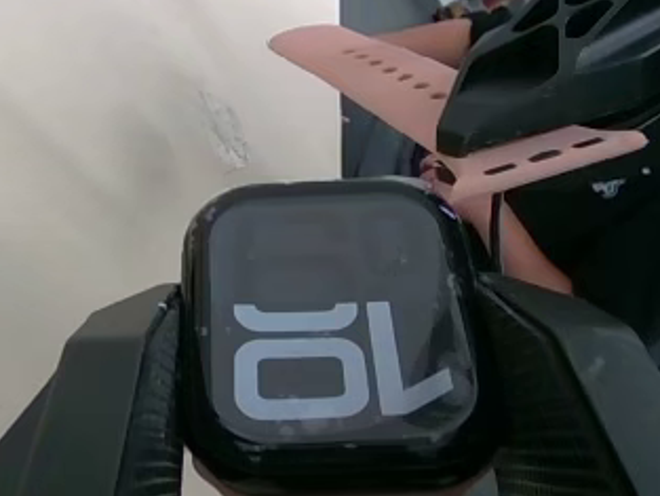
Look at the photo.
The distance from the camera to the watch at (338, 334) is 3.6 in.
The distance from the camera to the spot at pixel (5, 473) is 2.5 in.
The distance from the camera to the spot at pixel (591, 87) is 4.5 in.
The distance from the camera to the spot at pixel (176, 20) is 8.7 in.
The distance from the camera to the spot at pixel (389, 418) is 3.3 in.
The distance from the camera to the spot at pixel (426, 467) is 3.3 in.
